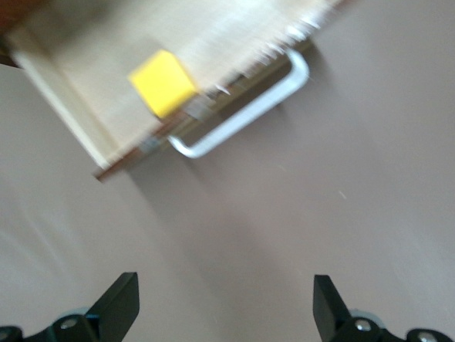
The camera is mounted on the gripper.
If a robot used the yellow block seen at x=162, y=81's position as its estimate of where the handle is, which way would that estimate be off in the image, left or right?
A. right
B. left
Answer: B.
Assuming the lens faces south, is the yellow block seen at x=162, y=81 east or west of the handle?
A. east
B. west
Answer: A.
